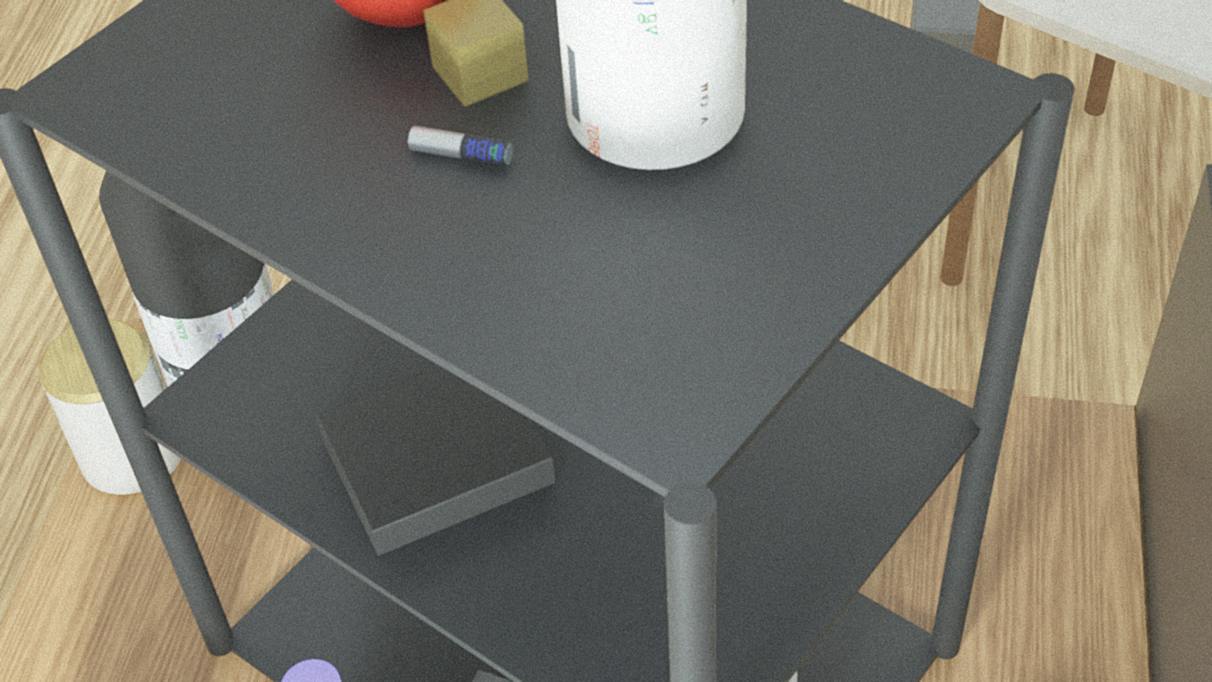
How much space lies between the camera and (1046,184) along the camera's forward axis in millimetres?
793

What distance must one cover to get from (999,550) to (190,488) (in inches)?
21.96

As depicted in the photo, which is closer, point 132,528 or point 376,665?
point 376,665

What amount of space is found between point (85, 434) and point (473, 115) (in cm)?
52.2

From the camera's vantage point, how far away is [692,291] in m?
0.692

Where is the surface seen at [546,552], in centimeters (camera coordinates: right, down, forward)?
(-3.0, 10.8, 89.2)

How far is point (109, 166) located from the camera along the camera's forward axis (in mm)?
757

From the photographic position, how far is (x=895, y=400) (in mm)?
946

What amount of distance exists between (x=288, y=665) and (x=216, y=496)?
0.155m

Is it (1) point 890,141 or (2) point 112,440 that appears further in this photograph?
(2) point 112,440

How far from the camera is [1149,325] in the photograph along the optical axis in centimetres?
211.0

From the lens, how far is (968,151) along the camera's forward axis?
73.7cm

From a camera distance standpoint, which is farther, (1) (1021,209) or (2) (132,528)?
(2) (132,528)

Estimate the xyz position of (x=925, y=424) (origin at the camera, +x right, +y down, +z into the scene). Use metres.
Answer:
(0.171, 0.045, 0.934)

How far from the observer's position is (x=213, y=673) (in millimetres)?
1127

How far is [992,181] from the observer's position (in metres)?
2.283

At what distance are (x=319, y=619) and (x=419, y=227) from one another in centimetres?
49.3
